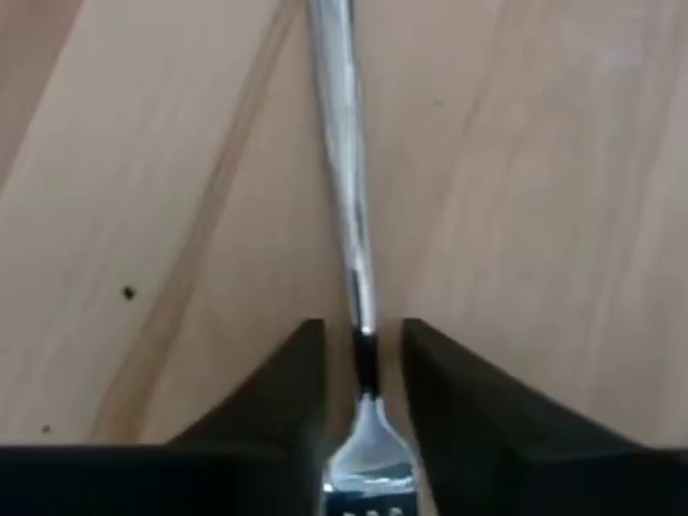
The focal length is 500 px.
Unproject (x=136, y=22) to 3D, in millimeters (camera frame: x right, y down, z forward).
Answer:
(-49, -56, 114)

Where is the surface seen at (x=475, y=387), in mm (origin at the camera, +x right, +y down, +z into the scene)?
(19, 19, 76)

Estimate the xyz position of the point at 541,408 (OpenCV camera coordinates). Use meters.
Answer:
(0.027, 0.021, 0.071)

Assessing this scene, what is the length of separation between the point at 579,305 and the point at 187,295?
90 mm

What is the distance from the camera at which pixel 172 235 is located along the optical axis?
10.7 cm

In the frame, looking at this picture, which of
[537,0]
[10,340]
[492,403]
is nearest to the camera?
[492,403]

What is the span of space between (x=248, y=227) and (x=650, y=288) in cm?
9.7

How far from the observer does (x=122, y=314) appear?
10.6cm

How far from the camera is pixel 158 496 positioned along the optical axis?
0.111ft

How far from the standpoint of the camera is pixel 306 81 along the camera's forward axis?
11.3 centimetres

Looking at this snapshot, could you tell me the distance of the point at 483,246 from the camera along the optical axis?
0.120 metres

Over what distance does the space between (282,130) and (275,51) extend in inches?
0.74

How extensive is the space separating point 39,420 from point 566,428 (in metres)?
0.102

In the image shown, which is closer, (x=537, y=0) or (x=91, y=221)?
(x=91, y=221)

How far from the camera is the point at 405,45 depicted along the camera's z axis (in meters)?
0.116

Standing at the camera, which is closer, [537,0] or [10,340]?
[10,340]

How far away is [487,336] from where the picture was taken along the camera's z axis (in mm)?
118

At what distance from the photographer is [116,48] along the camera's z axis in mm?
113

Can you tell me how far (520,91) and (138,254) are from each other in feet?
0.323

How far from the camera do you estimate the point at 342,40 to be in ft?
0.355

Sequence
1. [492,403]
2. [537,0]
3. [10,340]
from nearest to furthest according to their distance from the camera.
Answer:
[492,403], [10,340], [537,0]

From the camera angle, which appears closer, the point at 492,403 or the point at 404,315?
the point at 492,403

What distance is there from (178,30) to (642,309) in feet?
0.421
